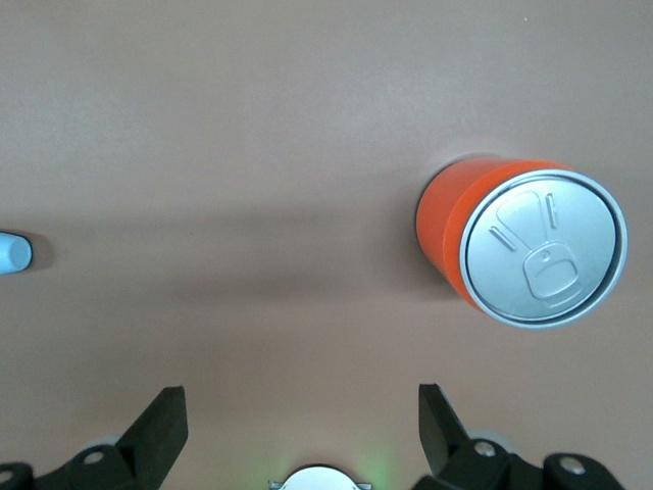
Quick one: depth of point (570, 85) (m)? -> Somewhere near 0.544 meters.
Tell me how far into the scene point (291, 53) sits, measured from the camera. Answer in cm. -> Depth: 55.1 centimeters.
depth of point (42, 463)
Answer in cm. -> That's 74.0 centimeters.
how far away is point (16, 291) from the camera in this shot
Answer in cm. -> Around 65.8 centimeters.
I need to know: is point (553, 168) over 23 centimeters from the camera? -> Yes.
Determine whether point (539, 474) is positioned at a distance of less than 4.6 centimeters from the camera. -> No.
